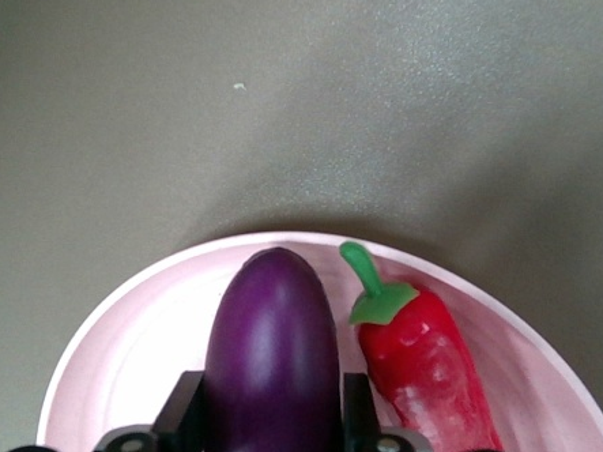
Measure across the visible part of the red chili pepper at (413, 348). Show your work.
True size ≈ 2.8 cm
Endpoints: (368, 367), (459, 331)
Size in the image = √((459 − 368)² + (367 − 331)²) = 98 px
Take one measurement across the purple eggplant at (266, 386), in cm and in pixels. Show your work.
True size ≈ 3.7 cm
Endpoints: (203, 390), (339, 383)
Size in the image = √((339 − 203)² + (390 − 383)²) = 136 px
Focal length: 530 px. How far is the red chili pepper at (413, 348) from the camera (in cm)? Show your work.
Distance from the camera = focal length × true size / size in the image = 530 × 2.8 / 98 = 15.1 cm
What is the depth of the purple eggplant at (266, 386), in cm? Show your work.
Distance from the camera = focal length × true size / size in the image = 530 × 3.7 / 136 = 14.4 cm
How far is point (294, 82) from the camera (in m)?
0.18
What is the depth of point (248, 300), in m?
0.14
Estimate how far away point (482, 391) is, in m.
0.15
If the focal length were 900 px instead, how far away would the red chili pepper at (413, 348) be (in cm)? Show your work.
Distance from the camera = focal length × true size / size in the image = 900 × 2.8 / 98 = 25.7 cm
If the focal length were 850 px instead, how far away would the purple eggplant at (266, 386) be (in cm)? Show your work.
Distance from the camera = focal length × true size / size in the image = 850 × 3.7 / 136 = 23.1 cm
